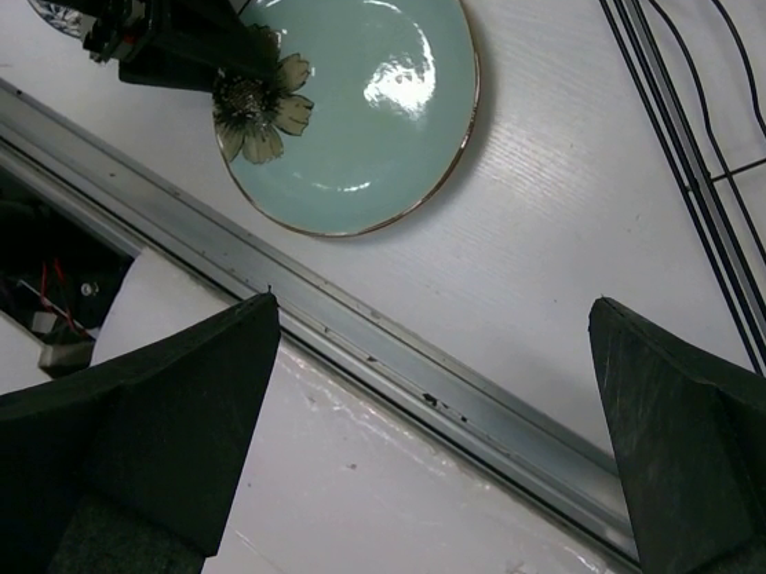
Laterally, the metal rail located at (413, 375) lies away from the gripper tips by 2.1 centimeters to the left.
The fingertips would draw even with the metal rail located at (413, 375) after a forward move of 8.6 centimeters.
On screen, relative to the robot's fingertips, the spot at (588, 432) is lower.
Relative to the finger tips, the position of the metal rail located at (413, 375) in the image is lower.
